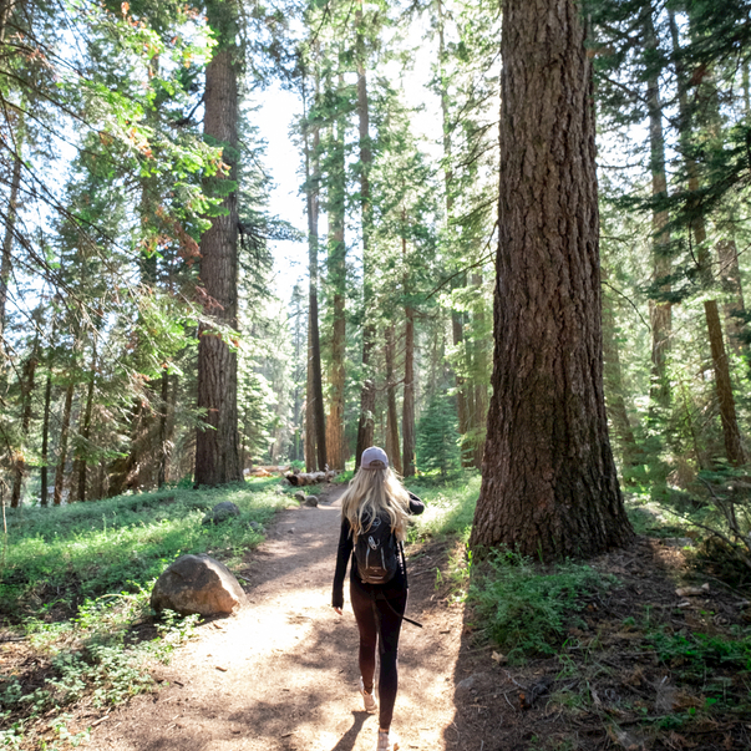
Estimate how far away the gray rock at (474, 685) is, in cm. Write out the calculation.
Edge pixels: (457, 695), (492, 676)
True span ≈ 32.5 cm
Apparent span = √((492 − 457)² + (695 − 676)²) = 40 px
Focal length ≈ 530 px
Distance from the camera = focal length × true span ÷ apparent span = 530 × 32.5 ÷ 40 = 430.6 cm
